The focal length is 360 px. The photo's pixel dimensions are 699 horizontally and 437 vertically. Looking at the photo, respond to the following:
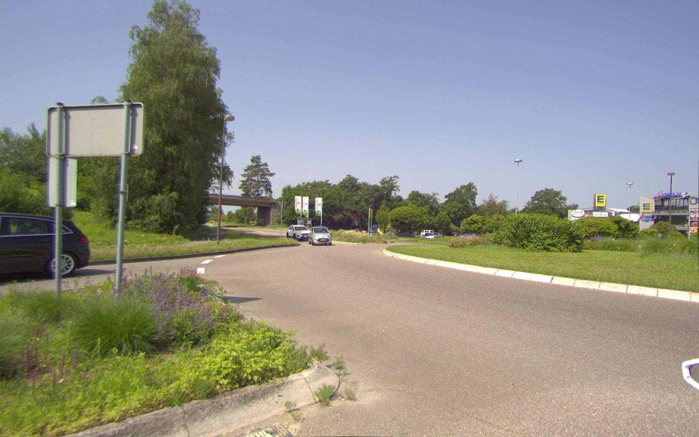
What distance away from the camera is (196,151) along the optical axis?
3305 cm

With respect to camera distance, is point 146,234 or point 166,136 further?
point 166,136

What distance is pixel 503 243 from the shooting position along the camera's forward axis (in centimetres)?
1736

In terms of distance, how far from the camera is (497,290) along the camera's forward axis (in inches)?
294

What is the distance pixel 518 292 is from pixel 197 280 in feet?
22.2

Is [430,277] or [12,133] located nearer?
[430,277]

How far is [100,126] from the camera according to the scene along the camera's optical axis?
550cm

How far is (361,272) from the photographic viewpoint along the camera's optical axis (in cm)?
962

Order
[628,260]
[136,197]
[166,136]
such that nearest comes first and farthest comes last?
1. [628,260]
2. [136,197]
3. [166,136]

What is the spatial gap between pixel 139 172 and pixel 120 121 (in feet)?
87.4

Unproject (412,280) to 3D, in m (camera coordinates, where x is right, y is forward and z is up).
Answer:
(1.42, 8.52, -1.35)

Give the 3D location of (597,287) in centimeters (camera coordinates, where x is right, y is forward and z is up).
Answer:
(538, 788, -141)

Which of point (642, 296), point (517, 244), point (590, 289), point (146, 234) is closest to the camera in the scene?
point (642, 296)

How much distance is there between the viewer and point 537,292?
7297mm

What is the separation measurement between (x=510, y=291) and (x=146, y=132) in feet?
93.5

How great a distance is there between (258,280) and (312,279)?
1269 mm

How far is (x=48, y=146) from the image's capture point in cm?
566

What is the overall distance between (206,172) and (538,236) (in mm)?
31090

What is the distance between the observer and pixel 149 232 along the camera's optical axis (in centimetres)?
2554

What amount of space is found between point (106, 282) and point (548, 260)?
11.8m

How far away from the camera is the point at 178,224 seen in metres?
29.8

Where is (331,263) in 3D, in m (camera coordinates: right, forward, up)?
(-0.67, 11.71, -1.33)

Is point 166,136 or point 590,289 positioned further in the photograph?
point 166,136
